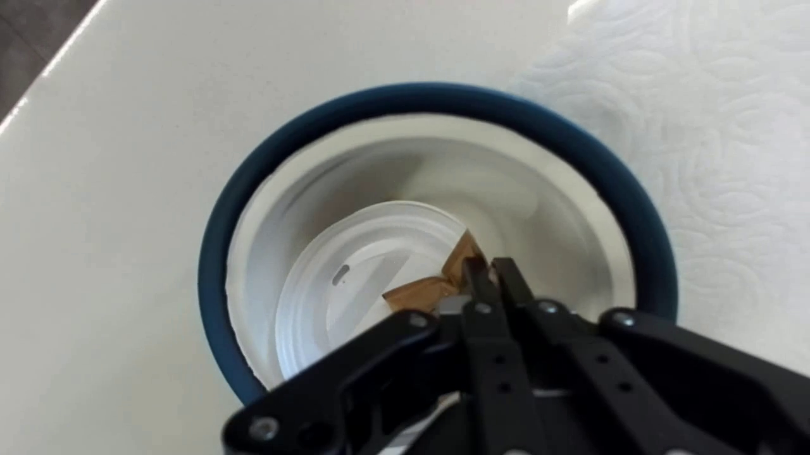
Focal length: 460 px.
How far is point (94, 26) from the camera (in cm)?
20.8
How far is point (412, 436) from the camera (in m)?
0.12
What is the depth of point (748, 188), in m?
0.20
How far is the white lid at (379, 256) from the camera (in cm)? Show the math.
Physical size ≈ 8.3 cm
Endpoints: (276, 323), (448, 213)
Apparent size = √((448 − 276)² + (323 − 213)²) = 204 px
Depth = focal length × physical size ÷ apparent size = 460 × 8.3 ÷ 204 = 18.7 cm
